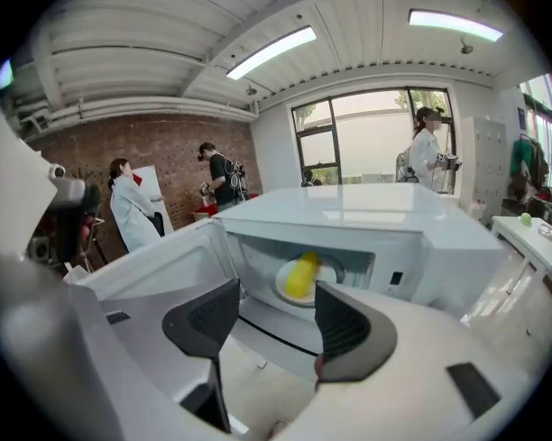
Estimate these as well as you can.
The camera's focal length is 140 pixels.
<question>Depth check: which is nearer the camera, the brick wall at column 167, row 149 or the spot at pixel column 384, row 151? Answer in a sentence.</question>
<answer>The brick wall at column 167, row 149 is closest.</answer>
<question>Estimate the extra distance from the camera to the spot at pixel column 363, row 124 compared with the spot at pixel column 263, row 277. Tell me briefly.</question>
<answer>1.77 m farther.</answer>
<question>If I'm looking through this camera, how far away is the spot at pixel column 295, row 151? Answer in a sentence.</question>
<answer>I'd estimate 2.96 m.</answer>
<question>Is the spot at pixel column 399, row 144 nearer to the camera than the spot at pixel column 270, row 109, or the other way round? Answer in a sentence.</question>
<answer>It looks like the spot at pixel column 399, row 144 is nearer.</answer>
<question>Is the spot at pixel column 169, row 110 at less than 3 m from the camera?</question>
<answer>Yes</answer>
